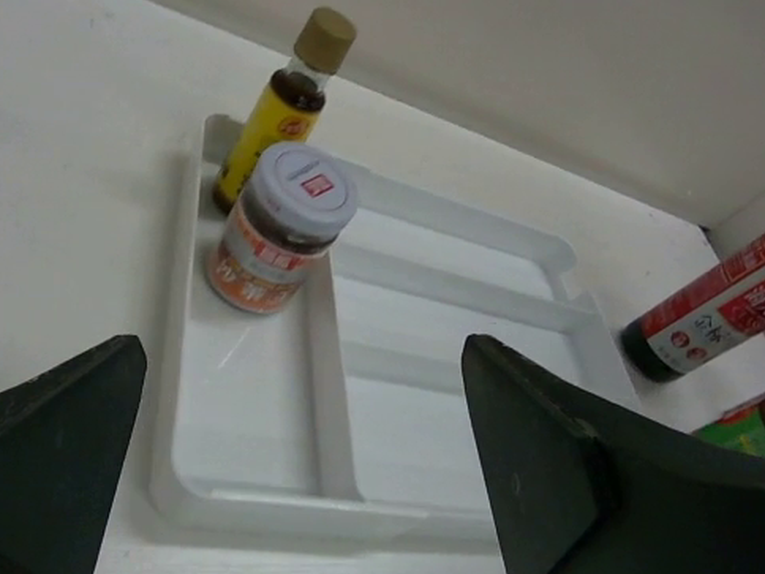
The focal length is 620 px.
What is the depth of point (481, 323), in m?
0.49
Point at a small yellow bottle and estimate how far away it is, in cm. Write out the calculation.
Position in the image: (291, 101)
Edge pixels: (259, 100), (311, 128)
Apparent size = sqrt((311 - 259)**2 + (128 - 100)**2) = 59 px
Actual size ~ 3.5 cm
Depth = focal length * actual size / apparent size = 620 * 3.5 / 59 = 36.8 cm
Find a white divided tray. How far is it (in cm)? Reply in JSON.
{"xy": [316, 418], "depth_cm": 36.6}
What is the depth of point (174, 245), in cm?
39.6
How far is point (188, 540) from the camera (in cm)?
29.6
